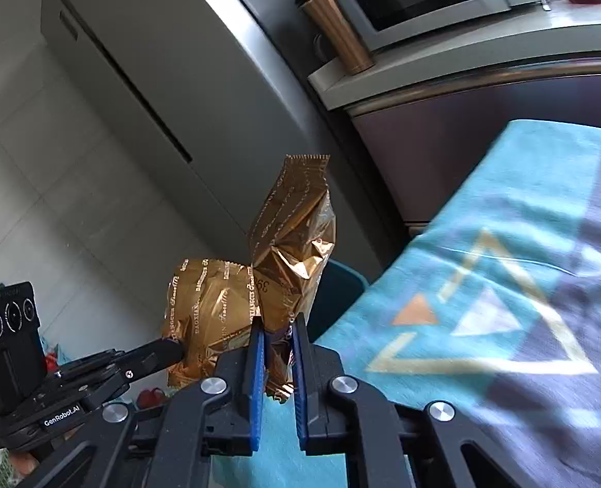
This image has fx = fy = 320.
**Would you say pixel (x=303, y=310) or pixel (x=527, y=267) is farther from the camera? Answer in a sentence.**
For pixel (x=303, y=310) versus pixel (x=527, y=267), the deeper object is pixel (x=527, y=267).

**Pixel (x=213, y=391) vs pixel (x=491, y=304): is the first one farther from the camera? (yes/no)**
No.

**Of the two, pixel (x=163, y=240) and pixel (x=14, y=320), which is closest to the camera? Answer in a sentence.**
Of pixel (x=163, y=240) and pixel (x=14, y=320), the lower depth value goes to pixel (x=14, y=320).

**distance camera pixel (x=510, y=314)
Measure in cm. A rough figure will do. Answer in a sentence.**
Relative to the camera, pixel (x=510, y=314) sits at a depth of 17 cm.

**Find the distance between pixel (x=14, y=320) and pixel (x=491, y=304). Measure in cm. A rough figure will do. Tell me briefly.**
Straight-line distance, pixel (x=14, y=320) to pixel (x=491, y=304): 34 cm.

